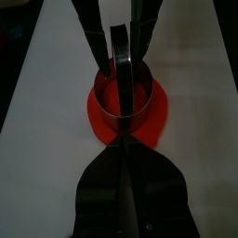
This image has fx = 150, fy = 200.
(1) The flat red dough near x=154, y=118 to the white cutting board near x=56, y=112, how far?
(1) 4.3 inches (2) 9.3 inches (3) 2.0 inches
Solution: 1
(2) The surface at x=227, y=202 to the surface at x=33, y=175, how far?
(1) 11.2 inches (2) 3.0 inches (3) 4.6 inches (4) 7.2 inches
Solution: 4
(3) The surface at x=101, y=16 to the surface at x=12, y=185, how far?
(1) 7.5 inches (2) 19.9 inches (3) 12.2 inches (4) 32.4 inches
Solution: 1
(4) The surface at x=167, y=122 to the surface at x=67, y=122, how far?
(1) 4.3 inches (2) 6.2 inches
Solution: 1
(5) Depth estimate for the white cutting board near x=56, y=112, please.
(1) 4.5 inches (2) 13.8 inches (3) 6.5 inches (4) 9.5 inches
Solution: 3
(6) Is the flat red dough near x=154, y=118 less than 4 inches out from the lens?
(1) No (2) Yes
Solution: 1
